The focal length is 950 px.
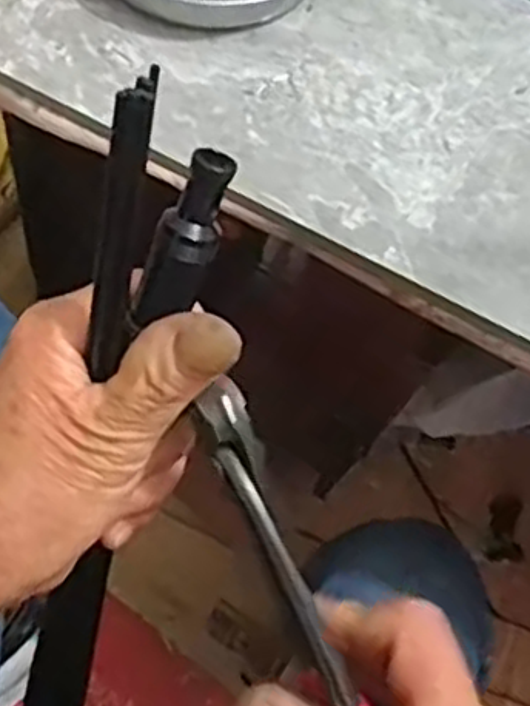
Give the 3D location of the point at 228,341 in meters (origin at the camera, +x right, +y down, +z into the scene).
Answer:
(-0.010, -0.004, 0.260)

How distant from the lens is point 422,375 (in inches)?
41.57

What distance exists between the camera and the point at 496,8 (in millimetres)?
495

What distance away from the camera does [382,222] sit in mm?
437

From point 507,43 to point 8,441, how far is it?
1.123ft

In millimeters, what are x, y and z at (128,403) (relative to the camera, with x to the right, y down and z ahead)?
(-39, 14, 274)

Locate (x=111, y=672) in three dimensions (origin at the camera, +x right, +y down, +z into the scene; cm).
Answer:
(-17.7, 35.7, 112.6)

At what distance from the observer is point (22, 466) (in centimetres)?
27.8

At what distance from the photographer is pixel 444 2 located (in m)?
0.491

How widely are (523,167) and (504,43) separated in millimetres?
76

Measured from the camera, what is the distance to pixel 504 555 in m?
1.207

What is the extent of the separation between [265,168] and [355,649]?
0.221m

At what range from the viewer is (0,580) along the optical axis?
0.284 metres

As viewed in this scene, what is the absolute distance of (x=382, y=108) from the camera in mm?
460

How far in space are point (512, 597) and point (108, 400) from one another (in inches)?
39.26

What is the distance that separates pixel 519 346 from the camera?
0.434 meters

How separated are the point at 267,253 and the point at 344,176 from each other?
78.7cm

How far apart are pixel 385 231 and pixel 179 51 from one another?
0.138 metres
